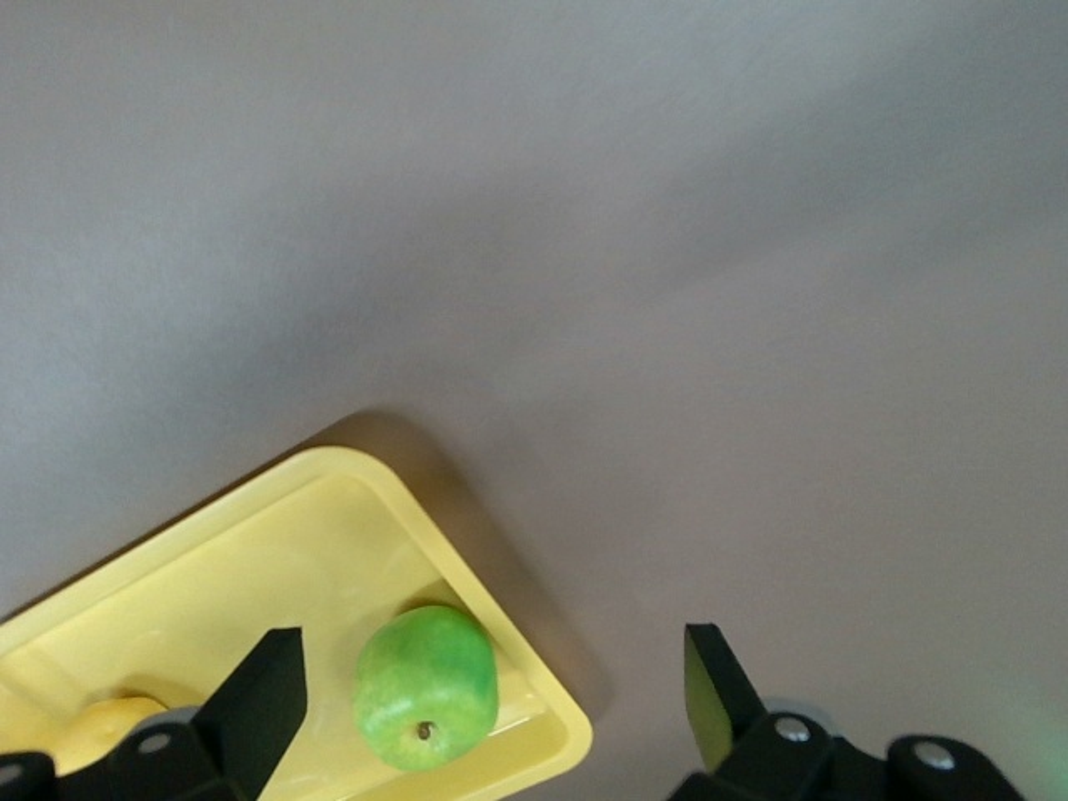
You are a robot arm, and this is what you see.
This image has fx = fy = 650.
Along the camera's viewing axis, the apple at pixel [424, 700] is 13 in out.
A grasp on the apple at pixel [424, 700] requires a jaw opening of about 3 in.
